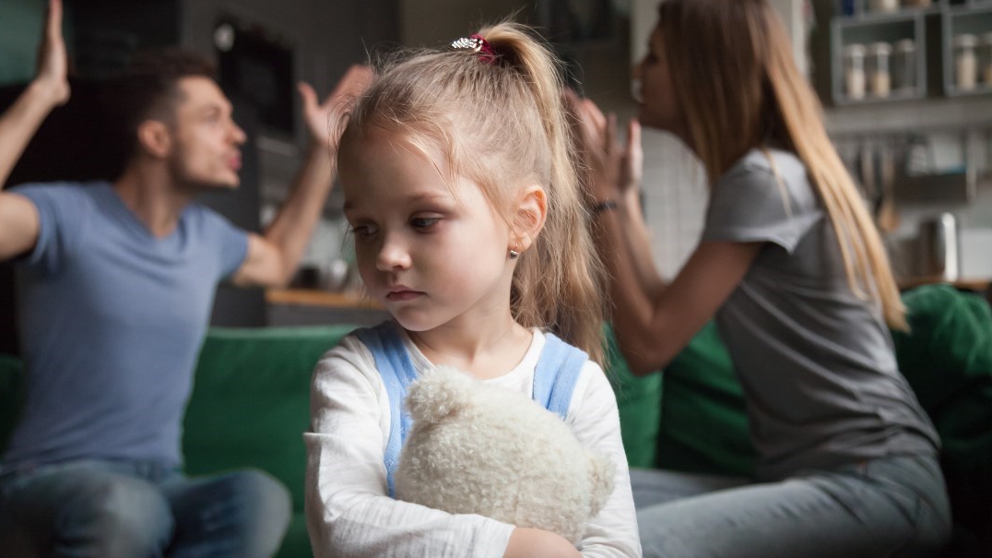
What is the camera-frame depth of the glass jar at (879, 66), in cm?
457.0
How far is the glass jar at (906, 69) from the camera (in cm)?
448.8
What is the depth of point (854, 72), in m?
4.621
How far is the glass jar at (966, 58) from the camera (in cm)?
444.9
